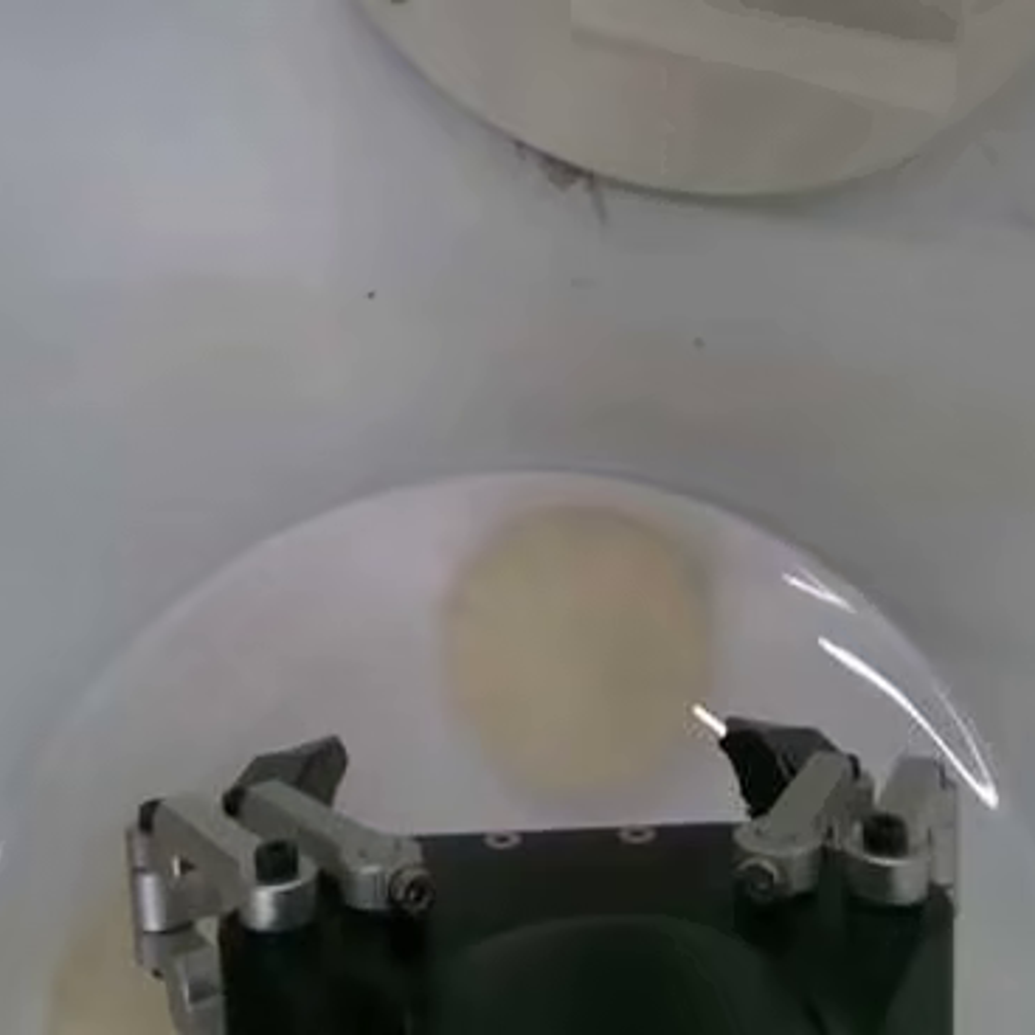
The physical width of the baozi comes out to 3.5 inches.
